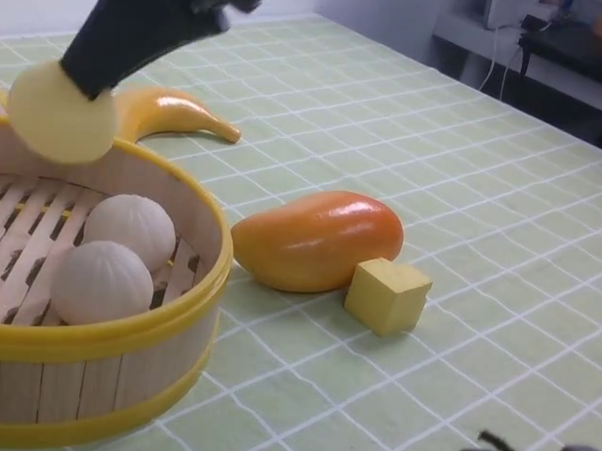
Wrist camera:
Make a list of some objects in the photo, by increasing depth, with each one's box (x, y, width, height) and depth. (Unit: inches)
yellow cube block: [345, 258, 87, 78], 20.3 in
yellow banana: [114, 86, 126, 57], 26.6 in

